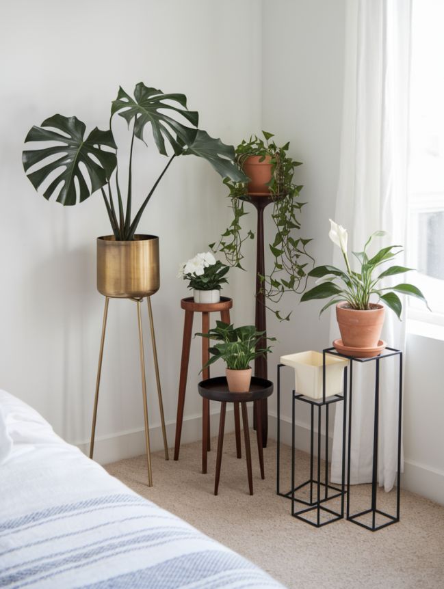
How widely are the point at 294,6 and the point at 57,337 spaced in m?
1.86

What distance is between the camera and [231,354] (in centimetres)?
265

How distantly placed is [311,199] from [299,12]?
0.86 metres

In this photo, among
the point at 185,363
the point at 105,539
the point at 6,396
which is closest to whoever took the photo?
the point at 105,539

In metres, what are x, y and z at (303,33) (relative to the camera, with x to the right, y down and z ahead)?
(0.37, -1.20, 3.05)

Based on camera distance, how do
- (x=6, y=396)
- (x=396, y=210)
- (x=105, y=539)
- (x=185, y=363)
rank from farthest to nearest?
(x=185, y=363), (x=396, y=210), (x=6, y=396), (x=105, y=539)

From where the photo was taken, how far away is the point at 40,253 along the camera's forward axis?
2799 millimetres

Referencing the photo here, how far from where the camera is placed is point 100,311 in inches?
117

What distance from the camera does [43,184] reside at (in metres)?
2.74

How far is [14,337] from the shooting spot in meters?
2.78

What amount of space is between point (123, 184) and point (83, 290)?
1.65 ft

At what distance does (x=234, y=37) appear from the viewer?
322cm

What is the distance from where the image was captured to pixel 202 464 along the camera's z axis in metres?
2.96

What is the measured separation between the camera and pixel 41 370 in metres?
2.86

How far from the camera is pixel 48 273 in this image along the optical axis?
111 inches

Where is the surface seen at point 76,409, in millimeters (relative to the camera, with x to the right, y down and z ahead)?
(-645, 513, 2965)

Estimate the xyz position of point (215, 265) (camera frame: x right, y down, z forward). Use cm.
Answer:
(-3, -13, 291)

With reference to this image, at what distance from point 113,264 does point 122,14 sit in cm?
111

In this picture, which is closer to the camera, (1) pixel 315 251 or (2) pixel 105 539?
(2) pixel 105 539

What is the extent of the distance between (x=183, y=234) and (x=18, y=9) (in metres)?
1.18

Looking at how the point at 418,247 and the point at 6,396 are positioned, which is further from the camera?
the point at 418,247

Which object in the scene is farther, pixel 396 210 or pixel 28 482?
pixel 396 210

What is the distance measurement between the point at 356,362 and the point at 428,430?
39 centimetres
